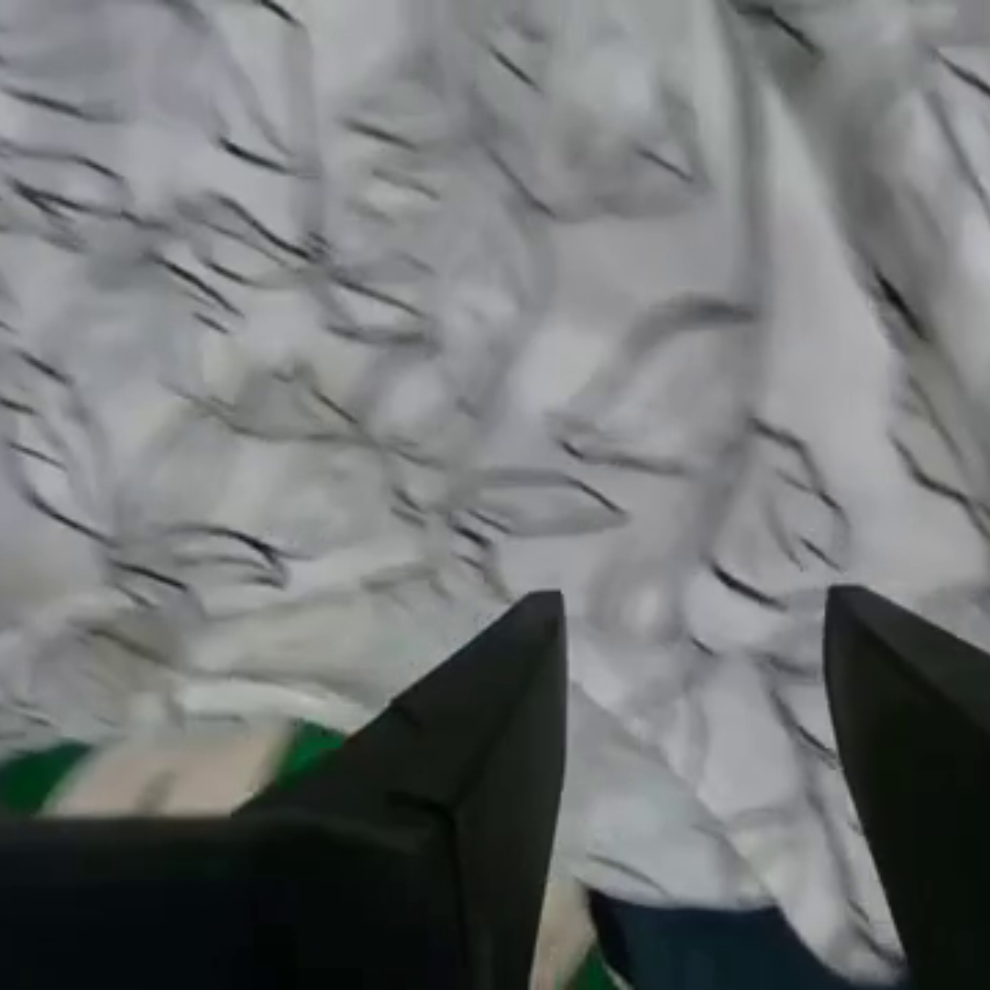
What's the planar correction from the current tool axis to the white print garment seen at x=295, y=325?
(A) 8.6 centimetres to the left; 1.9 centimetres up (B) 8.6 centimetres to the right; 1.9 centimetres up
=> A
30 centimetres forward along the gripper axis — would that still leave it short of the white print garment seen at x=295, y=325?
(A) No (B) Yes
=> A
